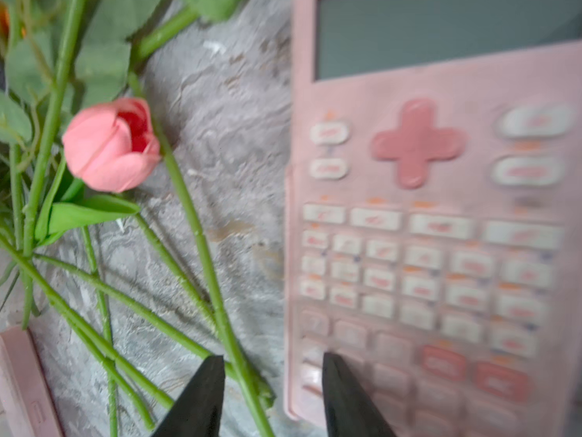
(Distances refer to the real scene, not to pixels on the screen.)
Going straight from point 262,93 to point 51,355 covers 386 millimeters.
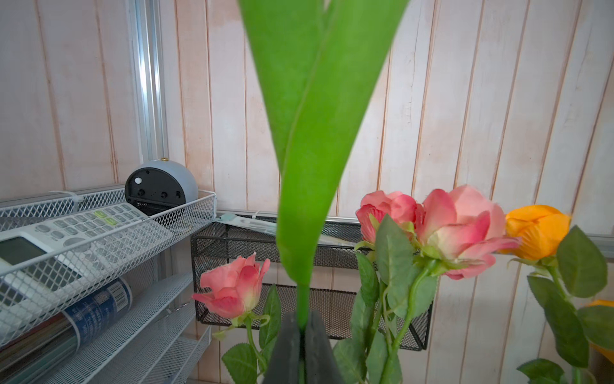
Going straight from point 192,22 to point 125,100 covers 172 millimeters.
